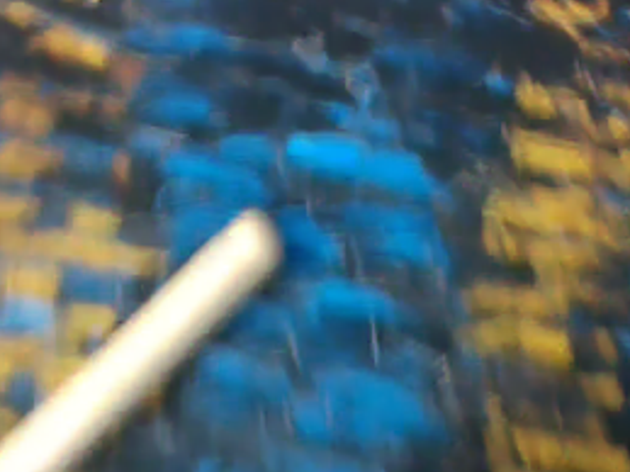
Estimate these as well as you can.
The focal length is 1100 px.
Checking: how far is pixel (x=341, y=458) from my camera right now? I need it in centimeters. 27.6cm
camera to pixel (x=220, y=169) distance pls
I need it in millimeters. 277mm
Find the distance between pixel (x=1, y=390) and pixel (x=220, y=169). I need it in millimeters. 80mm
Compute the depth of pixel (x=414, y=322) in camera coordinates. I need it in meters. 0.275m
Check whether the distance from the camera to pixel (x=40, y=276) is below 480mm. Yes
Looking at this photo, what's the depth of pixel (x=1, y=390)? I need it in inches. 11.0in
